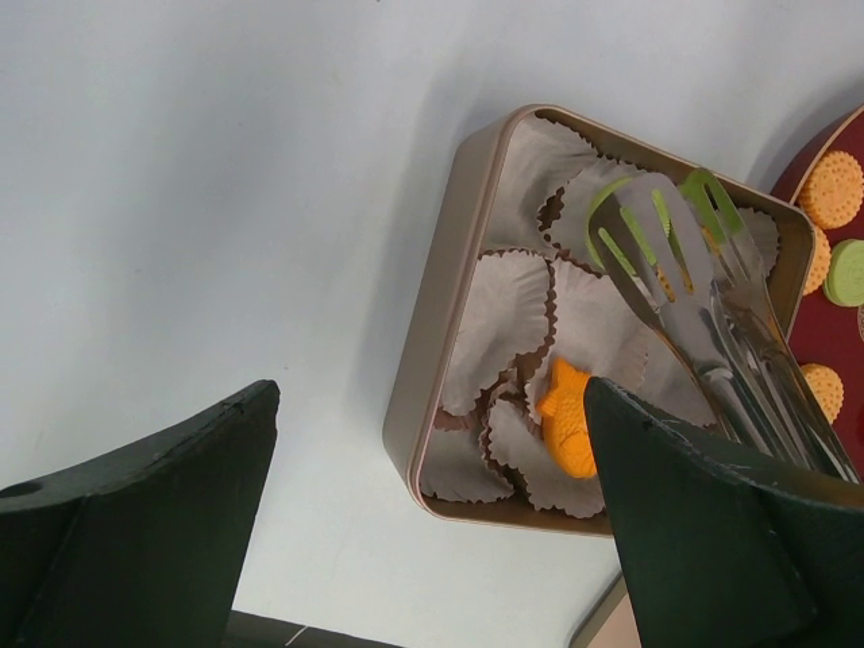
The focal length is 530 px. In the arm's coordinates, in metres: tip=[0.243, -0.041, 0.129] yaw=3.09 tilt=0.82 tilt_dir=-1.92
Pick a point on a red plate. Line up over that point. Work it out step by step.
Red plate: at (826, 334)
Where the gripper would land: (362, 338)
Gap right in the image ≈ 0.314 m
Gap up in the image ≈ -0.012 m
Image right, in the arm's axes = (cos(yaw), sin(yaw)) = (cos(3.09), sin(3.09)) = (-0.999, 0.052)
Image up, in the arm's axes = (-sin(yaw), cos(yaw)) = (-0.052, -0.999)
Move = gap right × image right + gap up × image up = 0.314 × (-0.999, 0.052) + (-0.012) × (-0.052, -0.999) = (-0.313, 0.028) m
Goal = tip + move = (0.243, -0.041) + (-0.313, 0.028) = (-0.070, -0.013) m
Length of the move = √((-0.313)² + 0.028²) = 0.314 m
Lined up already (within 0.02 m)? 0.314 ≥ 0.02, so no
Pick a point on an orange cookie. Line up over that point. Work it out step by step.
Orange cookie: at (826, 385)
Where the gripper would land: (362, 338)
Gap right in the image ≈ 0.304 m
Gap up in the image ≈ -0.044 m
Image right, in the arm's axes = (cos(yaw), sin(yaw)) = (cos(3.09), sin(3.09)) = (-0.999, 0.052)
Image up, in the arm's axes = (-sin(yaw), cos(yaw)) = (-0.052, -0.999)
Move = gap right × image right + gap up × image up = 0.304 × (-0.999, 0.052) + (-0.044) × (-0.052, -0.999) = (-0.301, 0.060) m
Goal = tip + move = (0.243, -0.041) + (-0.301, 0.060) = (-0.058, 0.019) m
Length of the move = √((-0.301)² + 0.060²) = 0.307 m
Lined up already (within 0.02 m)? 0.307 ≥ 0.02, so no
